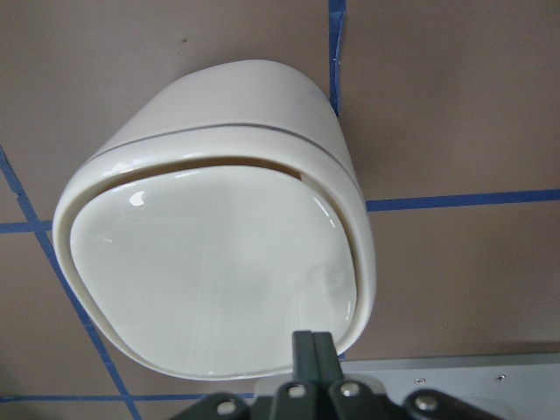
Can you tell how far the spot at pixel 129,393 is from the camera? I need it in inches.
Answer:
17.9in
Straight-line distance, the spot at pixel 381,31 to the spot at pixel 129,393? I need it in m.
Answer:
0.448m
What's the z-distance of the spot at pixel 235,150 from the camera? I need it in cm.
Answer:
13.1cm
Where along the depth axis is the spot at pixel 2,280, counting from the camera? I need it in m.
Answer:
0.361m
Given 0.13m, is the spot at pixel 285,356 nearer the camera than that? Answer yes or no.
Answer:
no
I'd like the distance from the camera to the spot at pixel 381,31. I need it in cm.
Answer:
23.7cm
